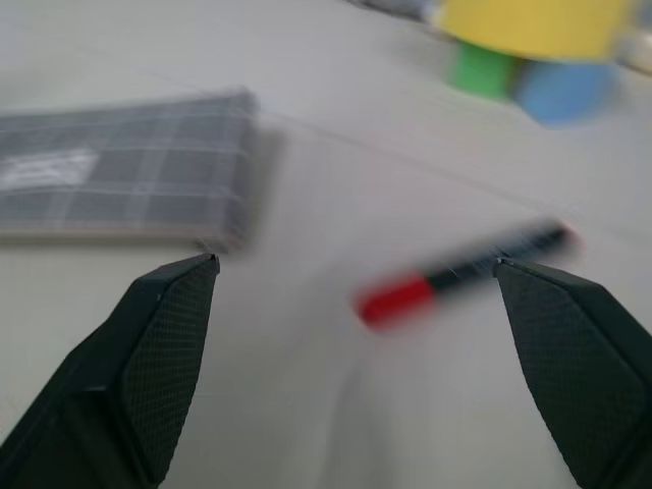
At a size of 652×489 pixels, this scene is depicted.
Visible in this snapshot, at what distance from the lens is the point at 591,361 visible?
0.065 m

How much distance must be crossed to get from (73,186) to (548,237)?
0.873ft

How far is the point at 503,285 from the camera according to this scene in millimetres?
99

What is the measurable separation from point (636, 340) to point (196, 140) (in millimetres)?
234

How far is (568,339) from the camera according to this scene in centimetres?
7.1

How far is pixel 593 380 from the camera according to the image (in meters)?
0.065

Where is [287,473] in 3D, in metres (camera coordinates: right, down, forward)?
(-0.011, 0.078, 0.136)

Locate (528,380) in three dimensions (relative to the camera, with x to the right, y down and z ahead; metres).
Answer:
(0.044, 0.029, 0.085)

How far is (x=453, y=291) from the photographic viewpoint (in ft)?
0.632

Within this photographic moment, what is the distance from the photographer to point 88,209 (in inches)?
8.11

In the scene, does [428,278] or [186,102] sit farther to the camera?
[186,102]

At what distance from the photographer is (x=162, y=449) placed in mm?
67

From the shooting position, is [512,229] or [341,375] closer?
[341,375]

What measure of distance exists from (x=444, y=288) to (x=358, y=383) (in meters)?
0.064

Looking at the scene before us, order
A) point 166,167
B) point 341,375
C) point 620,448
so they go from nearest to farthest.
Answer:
point 620,448
point 341,375
point 166,167

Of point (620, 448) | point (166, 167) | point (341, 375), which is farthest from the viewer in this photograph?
point (166, 167)

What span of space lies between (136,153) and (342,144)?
14.3cm

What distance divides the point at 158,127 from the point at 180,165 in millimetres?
45

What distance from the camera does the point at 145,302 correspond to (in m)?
0.068

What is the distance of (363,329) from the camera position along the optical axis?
18.1cm

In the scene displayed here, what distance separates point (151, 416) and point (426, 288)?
14.9 centimetres

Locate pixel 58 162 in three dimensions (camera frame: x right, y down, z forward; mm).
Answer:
(-153, -48, 232)

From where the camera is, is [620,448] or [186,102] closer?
[620,448]
